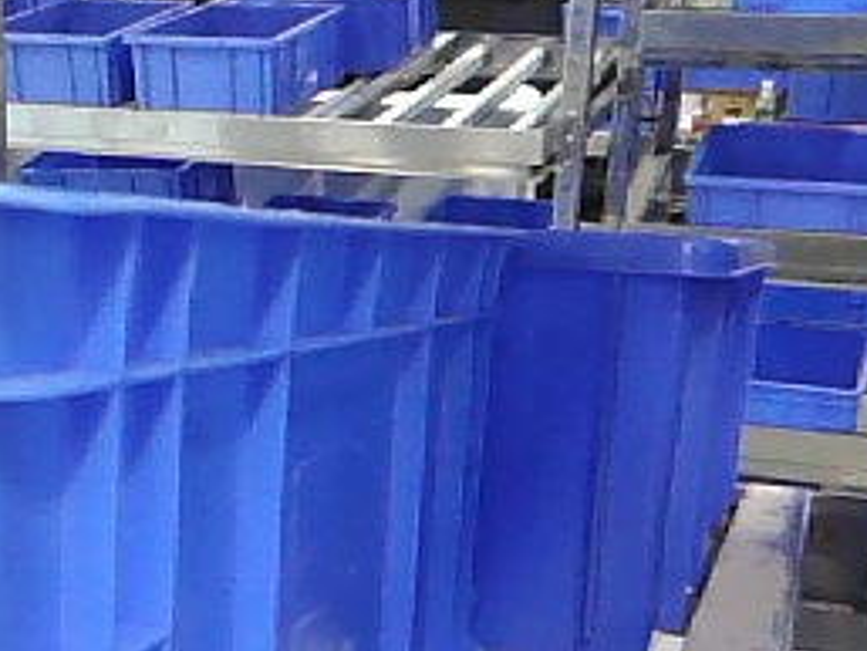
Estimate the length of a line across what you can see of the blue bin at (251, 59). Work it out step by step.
Actual size ~ 36.0 cm
Edges: (136, 59), (339, 59)
Apparent size = 339 - 136 = 203 px
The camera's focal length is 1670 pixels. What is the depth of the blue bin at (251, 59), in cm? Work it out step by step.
Distance from the camera = focal length * actual size / apparent size = 1670 * 36.0 / 203 = 296.2 cm
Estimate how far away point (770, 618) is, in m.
0.66
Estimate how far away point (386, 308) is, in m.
0.45
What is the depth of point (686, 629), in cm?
69.1
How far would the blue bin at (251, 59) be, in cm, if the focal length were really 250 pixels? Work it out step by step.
Distance from the camera = focal length * actual size / apparent size = 250 * 36.0 / 203 = 44.3 cm
